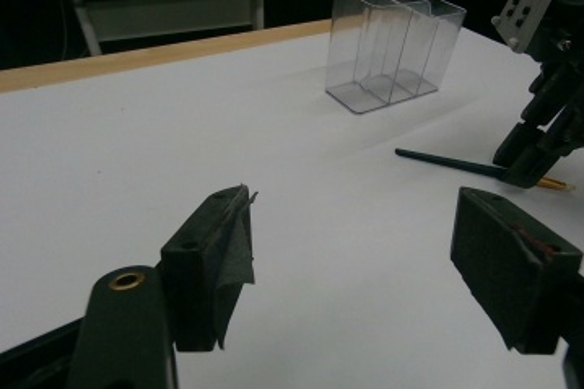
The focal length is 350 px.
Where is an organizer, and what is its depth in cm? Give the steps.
Location: (392, 54)
Edge pixels: (327, 56), (449, 56)
Apparent span = 449 − 327 = 122 px
True span ≈ 14.1 cm
Distance = focal length × true span ÷ apparent span = 350 × 14.1 ÷ 122 = 40.5 cm
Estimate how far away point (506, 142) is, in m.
0.34
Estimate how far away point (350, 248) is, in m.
0.26
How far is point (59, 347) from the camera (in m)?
0.06
